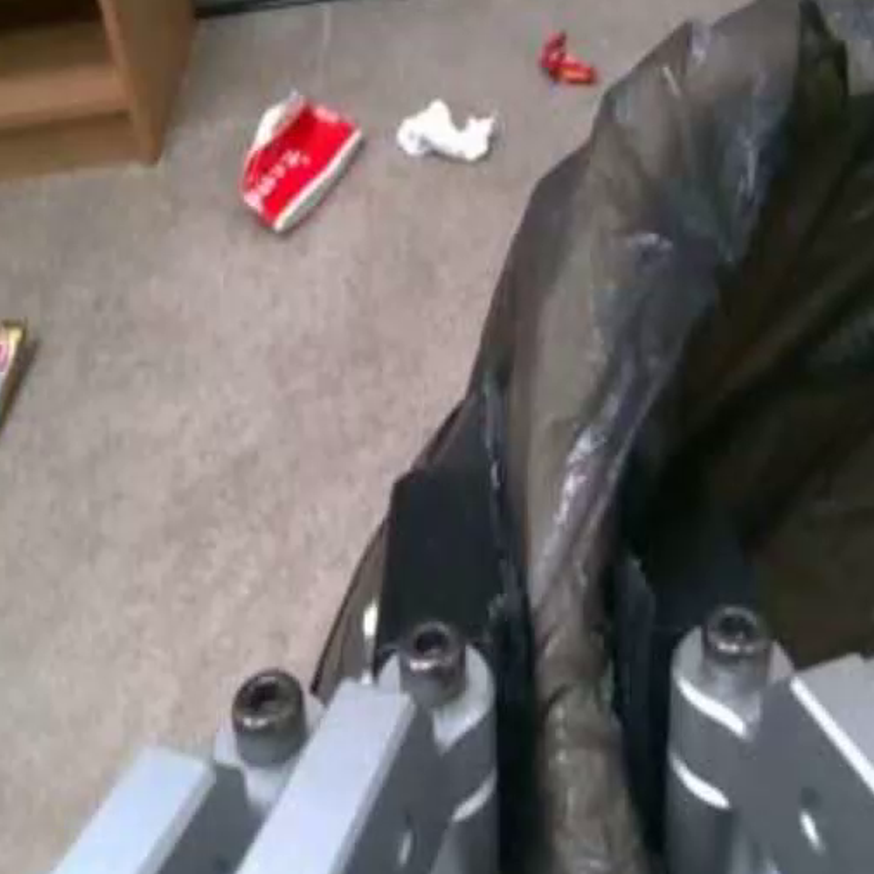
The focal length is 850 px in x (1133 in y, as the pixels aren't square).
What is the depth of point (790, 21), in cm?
14.2
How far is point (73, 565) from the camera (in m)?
0.682
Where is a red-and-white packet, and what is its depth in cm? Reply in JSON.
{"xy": [307, 142], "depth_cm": 96.4}
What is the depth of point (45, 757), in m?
0.584
